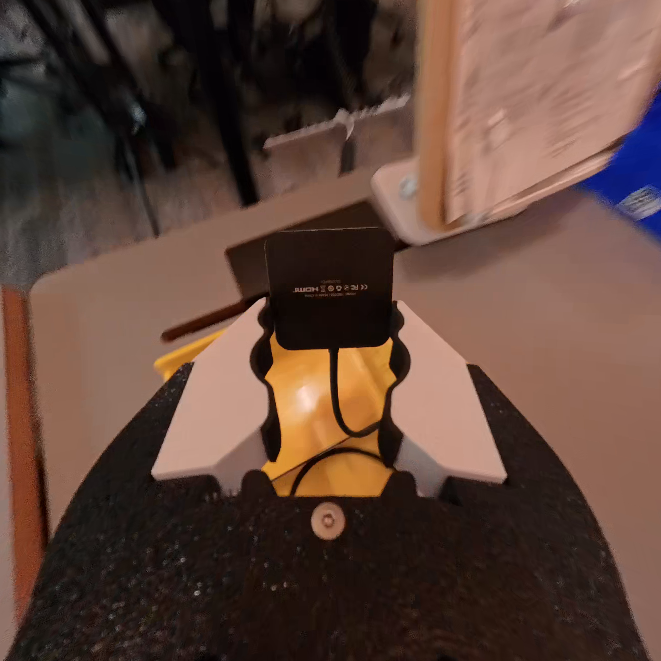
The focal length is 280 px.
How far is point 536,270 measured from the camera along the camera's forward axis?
0.422m

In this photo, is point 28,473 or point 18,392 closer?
point 28,473

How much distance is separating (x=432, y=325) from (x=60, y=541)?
1.286ft

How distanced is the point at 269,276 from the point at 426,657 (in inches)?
4.86

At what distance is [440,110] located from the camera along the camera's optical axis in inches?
9.66

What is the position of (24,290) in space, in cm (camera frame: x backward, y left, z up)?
(-119.2, 131.6, 17.2)

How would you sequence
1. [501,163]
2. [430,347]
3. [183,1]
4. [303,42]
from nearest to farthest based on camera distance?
1. [430,347]
2. [501,163]
3. [183,1]
4. [303,42]

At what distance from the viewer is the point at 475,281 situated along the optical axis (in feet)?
1.359

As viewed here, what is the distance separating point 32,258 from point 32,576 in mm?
1547

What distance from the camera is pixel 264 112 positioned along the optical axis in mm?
1620

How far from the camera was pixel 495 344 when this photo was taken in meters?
0.380

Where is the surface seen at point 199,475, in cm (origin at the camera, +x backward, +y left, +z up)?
(-6.1, 2.9, -3.2)

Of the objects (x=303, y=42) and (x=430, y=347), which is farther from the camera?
(x=303, y=42)

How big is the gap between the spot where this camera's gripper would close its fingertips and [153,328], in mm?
332

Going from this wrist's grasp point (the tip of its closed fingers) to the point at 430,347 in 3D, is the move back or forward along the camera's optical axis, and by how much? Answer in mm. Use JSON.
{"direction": "back", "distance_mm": 53}

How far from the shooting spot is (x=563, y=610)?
41mm

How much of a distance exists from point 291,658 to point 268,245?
0.406ft

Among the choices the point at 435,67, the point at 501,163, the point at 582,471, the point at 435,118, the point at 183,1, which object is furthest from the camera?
the point at 183,1

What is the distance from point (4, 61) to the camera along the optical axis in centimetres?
150.7

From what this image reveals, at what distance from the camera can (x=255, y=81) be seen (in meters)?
1.677

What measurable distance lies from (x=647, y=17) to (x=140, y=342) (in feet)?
2.183

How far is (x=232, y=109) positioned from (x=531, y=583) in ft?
2.282

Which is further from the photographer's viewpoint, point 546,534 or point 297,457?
point 297,457

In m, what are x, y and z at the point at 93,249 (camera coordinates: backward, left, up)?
(-1.268, 1.085, 0.369)

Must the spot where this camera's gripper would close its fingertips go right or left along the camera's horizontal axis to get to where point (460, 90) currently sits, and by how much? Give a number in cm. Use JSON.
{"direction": "right", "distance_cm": 11.4}

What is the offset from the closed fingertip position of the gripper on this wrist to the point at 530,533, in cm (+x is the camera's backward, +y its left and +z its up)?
(10.1, -3.7, -5.2)

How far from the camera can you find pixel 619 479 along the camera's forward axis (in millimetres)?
322
